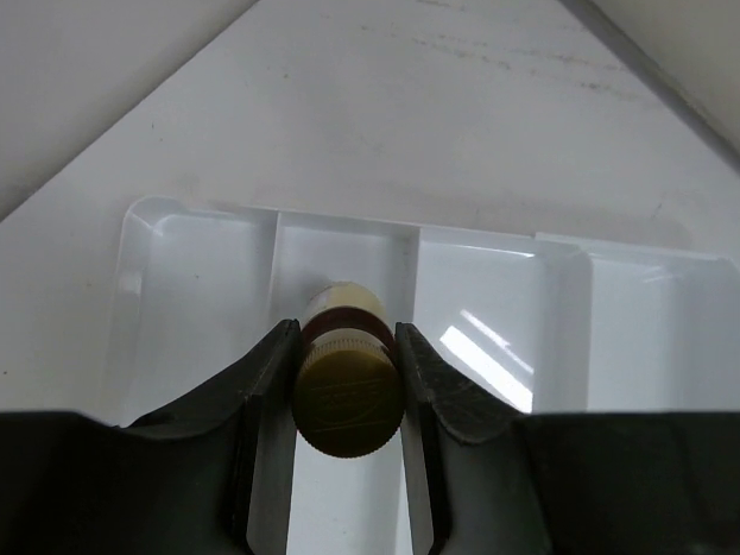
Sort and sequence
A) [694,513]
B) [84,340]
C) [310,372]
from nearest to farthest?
[694,513]
[310,372]
[84,340]

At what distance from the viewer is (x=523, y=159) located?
12.43 inches

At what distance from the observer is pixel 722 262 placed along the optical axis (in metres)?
0.275

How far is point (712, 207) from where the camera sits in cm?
32.7

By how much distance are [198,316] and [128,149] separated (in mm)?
114

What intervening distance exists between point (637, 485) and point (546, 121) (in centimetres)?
33.3

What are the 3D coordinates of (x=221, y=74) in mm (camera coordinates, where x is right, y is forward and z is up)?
(-96, 300, 132)

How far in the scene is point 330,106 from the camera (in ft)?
1.003

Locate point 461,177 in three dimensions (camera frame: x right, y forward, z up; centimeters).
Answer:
(6.1, 30.9, 6.6)

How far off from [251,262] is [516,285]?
0.168 m

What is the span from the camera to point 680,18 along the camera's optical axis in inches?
12.14

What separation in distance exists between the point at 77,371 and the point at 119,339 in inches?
1.19

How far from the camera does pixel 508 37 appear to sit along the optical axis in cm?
32.7

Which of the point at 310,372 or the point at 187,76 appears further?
the point at 187,76

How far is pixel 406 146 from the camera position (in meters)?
0.307

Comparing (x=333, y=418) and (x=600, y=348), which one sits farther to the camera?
(x=600, y=348)

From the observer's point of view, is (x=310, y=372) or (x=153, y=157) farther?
(x=153, y=157)

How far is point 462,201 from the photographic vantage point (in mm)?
307

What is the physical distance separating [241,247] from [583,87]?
0.262m

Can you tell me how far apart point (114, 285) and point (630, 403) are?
33.0 centimetres

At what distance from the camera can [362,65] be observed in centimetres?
31.2

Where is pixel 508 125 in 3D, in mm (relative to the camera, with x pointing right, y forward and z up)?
(95, 318, 104)

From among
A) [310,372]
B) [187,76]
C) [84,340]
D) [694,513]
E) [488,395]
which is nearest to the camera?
[694,513]
